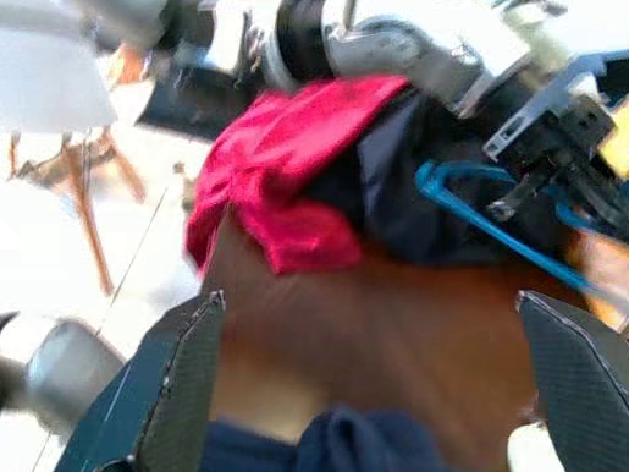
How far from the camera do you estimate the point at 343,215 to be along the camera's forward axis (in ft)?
1.641

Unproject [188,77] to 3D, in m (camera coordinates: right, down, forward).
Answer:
(-0.089, -0.113, 0.356)

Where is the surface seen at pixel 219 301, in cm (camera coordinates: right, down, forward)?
(-2.1, 1.4, 11.0)

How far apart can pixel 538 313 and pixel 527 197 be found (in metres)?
0.218

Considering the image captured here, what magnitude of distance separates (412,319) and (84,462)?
0.413 metres

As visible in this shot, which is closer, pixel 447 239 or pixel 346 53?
pixel 346 53

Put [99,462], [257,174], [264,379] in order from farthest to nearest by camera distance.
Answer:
[257,174]
[264,379]
[99,462]

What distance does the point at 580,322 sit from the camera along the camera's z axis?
8.8cm

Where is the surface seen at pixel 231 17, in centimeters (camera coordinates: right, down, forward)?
(-5.6, -14.9, 34.0)

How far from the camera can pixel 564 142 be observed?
0.268 metres

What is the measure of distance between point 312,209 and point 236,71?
0.179 meters

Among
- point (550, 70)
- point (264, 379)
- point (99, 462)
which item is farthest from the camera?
point (264, 379)

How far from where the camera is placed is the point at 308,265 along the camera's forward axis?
0.472 m

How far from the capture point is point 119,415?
0.071 m

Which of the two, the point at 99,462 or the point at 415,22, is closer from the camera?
the point at 99,462

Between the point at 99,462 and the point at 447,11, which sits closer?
the point at 99,462

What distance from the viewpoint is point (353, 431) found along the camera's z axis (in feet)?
0.890

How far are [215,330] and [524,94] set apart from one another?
0.777 ft

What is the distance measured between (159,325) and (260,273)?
373mm

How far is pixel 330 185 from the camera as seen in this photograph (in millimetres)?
500

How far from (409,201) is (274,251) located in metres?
0.136

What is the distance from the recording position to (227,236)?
491 millimetres

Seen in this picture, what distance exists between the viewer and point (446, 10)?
0.288m
